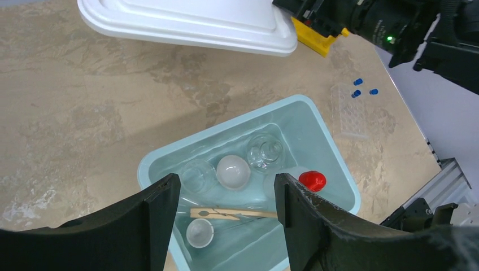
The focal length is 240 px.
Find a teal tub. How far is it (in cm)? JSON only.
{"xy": [250, 248], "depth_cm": 41.3}
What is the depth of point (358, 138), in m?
0.609
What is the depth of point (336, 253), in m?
0.062
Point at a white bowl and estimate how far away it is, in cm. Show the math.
Location: (233, 171)
Edges: (217, 165), (248, 180)
Apparent size = sqrt((248 - 217)^2 + (180 - 165)^2) = 34 px
True size: about 6.6 cm
Distance from the camera = focal length * true size / apparent size = 240 * 6.6 / 34 = 46.6 cm
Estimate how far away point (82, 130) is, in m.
0.408
